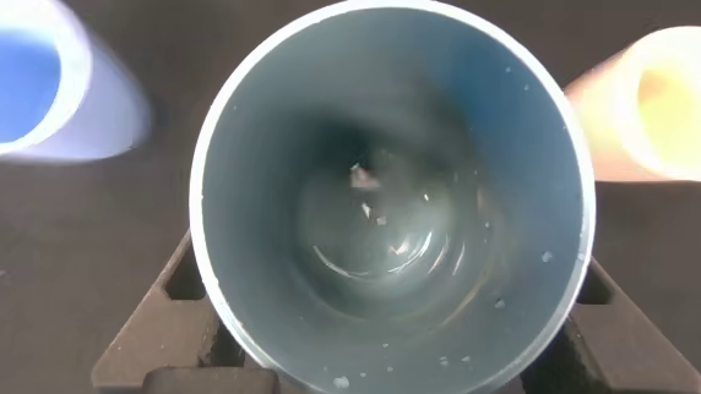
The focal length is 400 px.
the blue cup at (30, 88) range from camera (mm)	221
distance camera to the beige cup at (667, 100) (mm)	236
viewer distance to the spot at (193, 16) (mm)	289
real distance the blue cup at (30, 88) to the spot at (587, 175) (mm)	275
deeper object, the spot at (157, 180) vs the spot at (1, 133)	spot at (157, 180)
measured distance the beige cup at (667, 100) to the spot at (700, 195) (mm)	132
